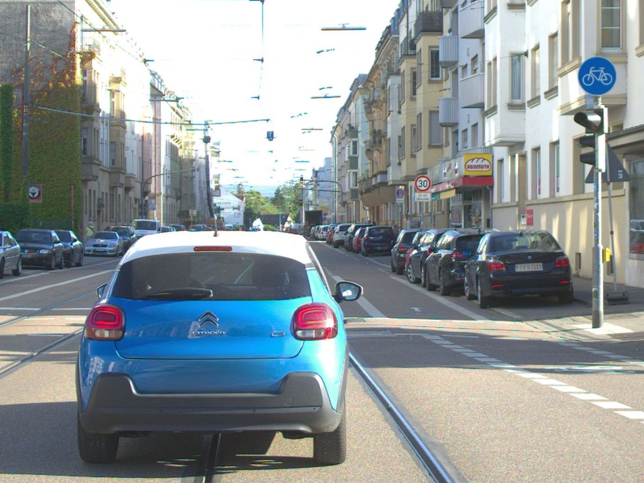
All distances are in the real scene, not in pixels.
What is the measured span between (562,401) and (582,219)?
29982mm

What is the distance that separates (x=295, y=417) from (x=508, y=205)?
165 ft

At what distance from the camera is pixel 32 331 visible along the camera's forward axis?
23.6 m

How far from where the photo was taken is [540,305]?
31774 mm

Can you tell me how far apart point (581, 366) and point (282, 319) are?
9565mm

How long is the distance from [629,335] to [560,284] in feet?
22.9

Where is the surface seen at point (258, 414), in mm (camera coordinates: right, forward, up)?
(-368, 9237, -992)

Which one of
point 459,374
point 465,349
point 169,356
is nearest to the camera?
point 169,356

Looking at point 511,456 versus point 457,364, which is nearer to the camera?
point 511,456

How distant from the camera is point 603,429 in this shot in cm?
1230

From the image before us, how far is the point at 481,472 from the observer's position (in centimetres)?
1012

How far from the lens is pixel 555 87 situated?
48178mm

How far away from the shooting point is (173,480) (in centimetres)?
977

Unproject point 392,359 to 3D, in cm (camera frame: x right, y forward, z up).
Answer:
(83, 1868, -137)

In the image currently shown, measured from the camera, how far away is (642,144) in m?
31.4

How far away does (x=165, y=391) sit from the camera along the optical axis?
29.6 feet

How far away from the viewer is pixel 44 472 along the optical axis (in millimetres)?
9995

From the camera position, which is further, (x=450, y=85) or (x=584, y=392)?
(x=450, y=85)

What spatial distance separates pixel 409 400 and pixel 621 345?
8225 mm

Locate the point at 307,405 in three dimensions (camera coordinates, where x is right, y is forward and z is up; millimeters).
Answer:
(-87, 9251, -947)

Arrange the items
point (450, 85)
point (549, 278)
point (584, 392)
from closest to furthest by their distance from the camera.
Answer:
1. point (584, 392)
2. point (549, 278)
3. point (450, 85)

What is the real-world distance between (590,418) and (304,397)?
4477mm

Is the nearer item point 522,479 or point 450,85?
point 522,479
